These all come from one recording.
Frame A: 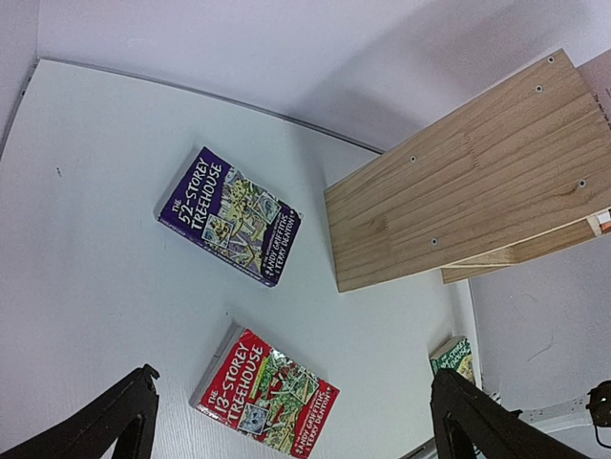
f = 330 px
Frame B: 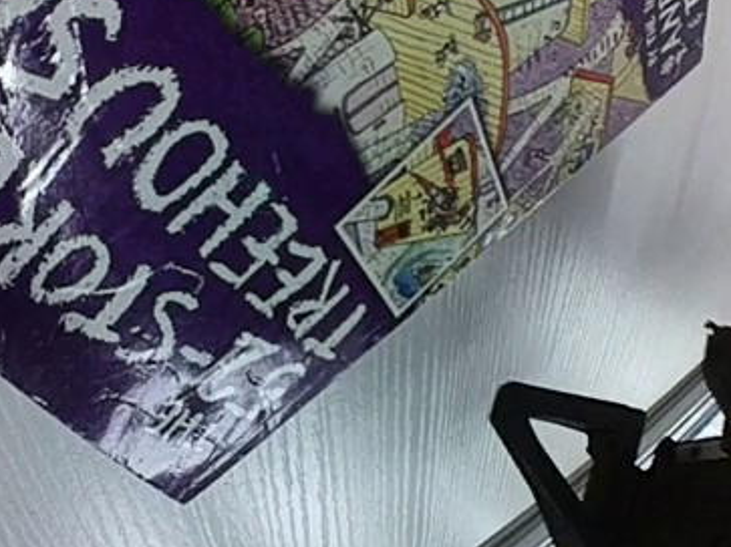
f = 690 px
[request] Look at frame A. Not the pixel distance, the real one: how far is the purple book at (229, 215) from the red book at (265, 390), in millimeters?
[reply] 253 mm
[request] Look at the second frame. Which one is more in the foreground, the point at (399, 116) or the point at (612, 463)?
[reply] The point at (399, 116)
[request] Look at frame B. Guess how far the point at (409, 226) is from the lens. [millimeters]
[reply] 142 mm
